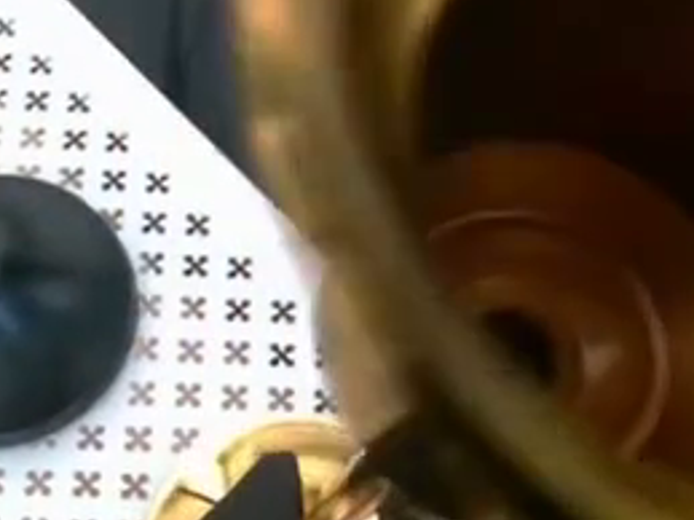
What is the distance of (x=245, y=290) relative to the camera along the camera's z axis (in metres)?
0.218

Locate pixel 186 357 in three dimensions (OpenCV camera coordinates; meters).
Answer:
(-0.040, 0.024, 0.212)

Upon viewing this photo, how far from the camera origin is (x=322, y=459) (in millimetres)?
201

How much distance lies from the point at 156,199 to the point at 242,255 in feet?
0.088

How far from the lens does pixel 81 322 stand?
0.196m

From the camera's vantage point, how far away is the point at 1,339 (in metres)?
0.185

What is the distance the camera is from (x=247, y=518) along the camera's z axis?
8.1 cm

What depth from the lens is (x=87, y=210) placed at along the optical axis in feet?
0.694

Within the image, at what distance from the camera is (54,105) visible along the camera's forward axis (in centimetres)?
23.1

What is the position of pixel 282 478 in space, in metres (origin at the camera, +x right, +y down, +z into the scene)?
(-0.007, 0.024, 0.093)

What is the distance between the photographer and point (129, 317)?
0.206 m

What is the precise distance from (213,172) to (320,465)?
0.264 ft

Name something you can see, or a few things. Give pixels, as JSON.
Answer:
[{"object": "cup", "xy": [687, 231]}]
